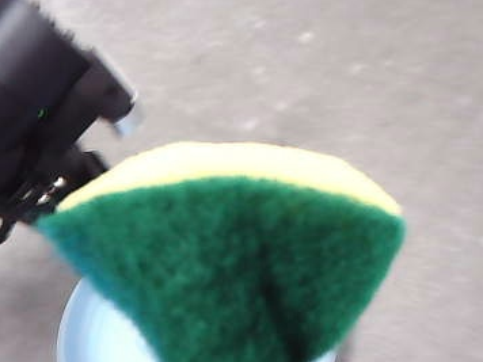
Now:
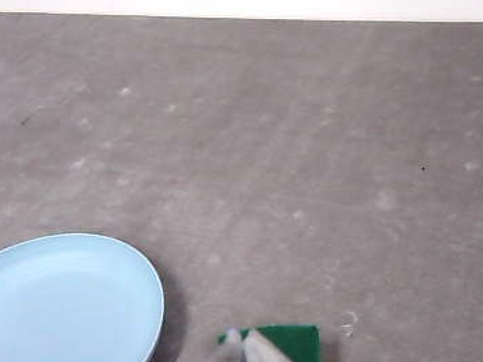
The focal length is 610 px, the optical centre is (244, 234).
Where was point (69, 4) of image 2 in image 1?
out of view
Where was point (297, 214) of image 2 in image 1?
out of view
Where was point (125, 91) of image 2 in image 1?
[307, 37]
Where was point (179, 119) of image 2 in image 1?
[363, 86]
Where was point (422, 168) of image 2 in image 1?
out of view
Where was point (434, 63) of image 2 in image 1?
out of view
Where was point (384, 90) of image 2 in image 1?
out of view
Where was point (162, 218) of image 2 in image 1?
hidden
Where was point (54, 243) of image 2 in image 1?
hidden
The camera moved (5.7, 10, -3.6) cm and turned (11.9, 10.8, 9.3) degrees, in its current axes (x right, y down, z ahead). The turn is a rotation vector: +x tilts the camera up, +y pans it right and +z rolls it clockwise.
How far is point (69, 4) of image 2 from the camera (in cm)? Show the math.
In image 1: out of view, so can't triangulate
Depth ≈ 92.6 cm
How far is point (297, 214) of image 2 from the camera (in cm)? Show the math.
In image 1: out of view, so can't triangulate
Depth ≈ 53.0 cm
